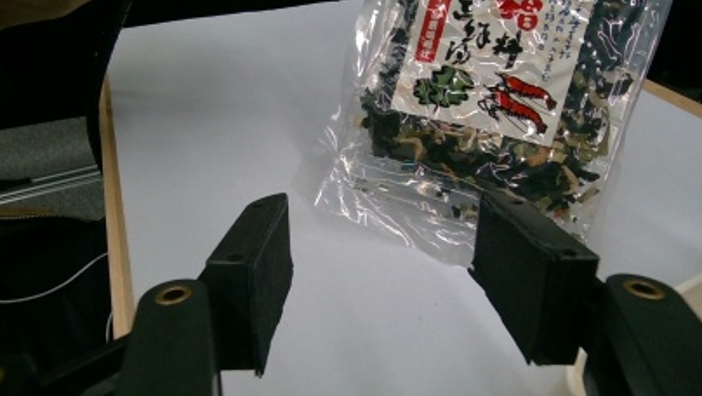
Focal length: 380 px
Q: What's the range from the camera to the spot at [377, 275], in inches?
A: About 9.0in.
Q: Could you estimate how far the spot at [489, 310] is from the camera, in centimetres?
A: About 21.4cm.
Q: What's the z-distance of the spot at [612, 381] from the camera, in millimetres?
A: About 64mm.
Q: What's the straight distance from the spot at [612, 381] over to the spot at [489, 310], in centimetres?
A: About 15.7cm.
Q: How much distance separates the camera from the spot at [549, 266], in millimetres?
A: About 71mm.
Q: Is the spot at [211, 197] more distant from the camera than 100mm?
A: Yes.
